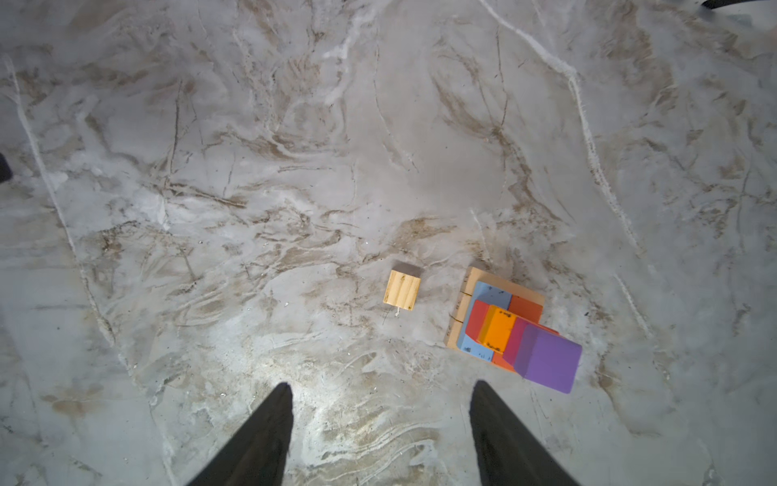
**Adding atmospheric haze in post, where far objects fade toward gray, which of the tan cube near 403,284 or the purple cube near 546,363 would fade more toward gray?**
the tan cube

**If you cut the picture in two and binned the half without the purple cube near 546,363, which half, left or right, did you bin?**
left

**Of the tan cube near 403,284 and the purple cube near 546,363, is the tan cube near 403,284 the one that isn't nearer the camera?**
yes

